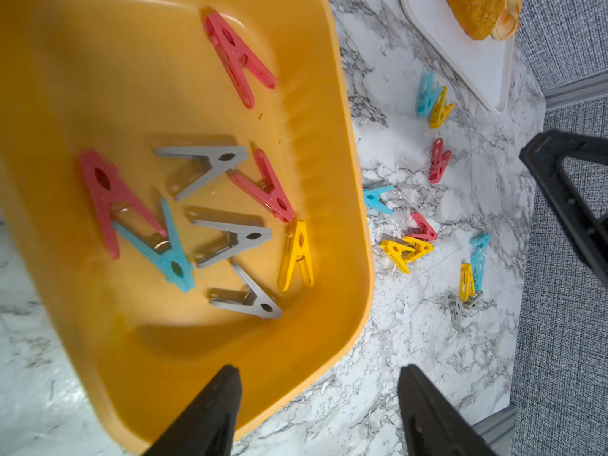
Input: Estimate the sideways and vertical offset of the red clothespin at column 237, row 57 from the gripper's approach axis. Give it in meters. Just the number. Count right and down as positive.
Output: (-0.051, -0.109)
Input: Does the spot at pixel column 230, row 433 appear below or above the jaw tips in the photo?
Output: below
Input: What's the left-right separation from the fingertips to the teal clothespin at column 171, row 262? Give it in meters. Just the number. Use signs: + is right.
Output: -0.086
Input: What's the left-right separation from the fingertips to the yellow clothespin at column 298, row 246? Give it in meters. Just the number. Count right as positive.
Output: -0.012
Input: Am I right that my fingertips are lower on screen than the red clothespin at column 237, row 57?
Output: yes
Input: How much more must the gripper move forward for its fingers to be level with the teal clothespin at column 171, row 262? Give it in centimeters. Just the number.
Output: 6.8
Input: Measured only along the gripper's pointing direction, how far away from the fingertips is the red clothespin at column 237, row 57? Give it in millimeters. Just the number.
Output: 139
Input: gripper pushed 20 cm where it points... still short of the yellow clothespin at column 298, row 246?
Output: no
